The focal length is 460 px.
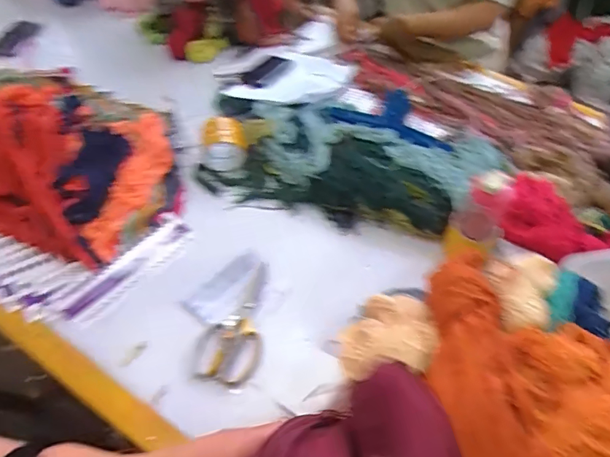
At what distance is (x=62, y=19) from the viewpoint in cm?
143.5

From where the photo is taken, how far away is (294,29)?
52.02 inches

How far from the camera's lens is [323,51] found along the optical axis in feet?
4.146

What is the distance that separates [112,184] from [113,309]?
9.64 inches

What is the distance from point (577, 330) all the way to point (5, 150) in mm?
969

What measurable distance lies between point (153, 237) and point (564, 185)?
0.803 meters

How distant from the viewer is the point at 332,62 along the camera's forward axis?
1.246 m

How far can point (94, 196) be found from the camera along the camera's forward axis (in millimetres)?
875

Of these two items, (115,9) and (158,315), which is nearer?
(158,315)

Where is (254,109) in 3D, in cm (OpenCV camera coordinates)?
(-11.0, -26.6, 104.1)

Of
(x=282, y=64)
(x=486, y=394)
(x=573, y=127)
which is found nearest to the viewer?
(x=486, y=394)

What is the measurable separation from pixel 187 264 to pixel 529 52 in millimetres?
2229

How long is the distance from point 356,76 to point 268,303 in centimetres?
68.7

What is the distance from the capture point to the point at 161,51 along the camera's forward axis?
4.142ft

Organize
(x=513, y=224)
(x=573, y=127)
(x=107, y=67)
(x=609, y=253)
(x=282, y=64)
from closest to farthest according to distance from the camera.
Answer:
(x=609, y=253)
(x=513, y=224)
(x=573, y=127)
(x=282, y=64)
(x=107, y=67)

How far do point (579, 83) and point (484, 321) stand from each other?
2355 mm

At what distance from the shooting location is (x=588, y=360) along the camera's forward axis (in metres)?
0.440

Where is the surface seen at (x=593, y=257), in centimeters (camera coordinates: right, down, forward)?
(44.5, 4.5, 67.0)

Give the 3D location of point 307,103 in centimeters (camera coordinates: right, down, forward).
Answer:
(0.9, -28.0, 103.3)

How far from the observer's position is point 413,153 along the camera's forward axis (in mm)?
934

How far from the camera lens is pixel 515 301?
18.85 inches

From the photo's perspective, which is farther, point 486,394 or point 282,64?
point 282,64

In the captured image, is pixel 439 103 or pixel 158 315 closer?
pixel 158 315
